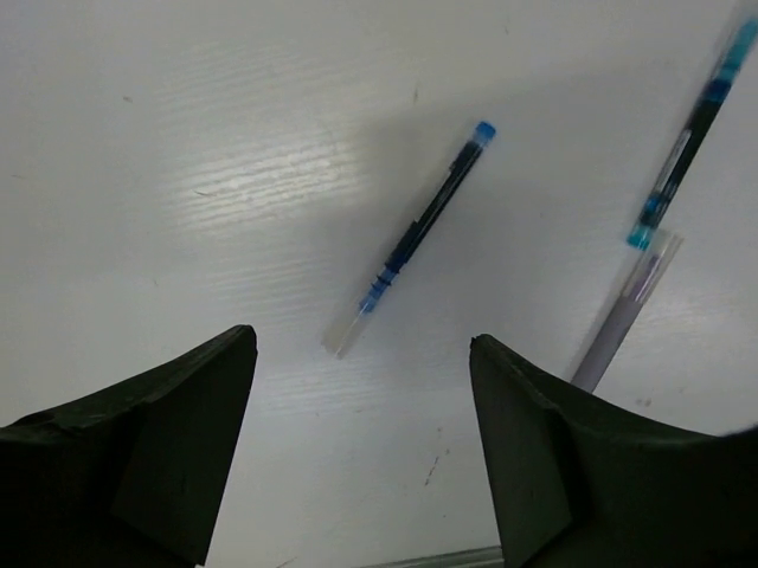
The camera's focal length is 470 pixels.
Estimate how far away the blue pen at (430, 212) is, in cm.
24.4
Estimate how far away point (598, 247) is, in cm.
24.2
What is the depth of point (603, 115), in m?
0.225
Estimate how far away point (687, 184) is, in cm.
23.3
